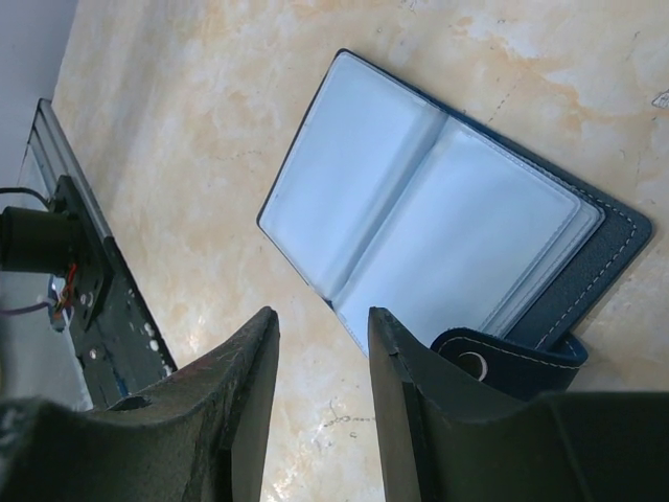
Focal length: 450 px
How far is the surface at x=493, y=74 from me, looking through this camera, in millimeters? about 171 mm
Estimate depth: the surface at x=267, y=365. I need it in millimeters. about 118 mm
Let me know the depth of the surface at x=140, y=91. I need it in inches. about 15.9 in
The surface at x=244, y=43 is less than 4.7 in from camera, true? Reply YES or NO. NO
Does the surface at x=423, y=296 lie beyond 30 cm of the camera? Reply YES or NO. NO
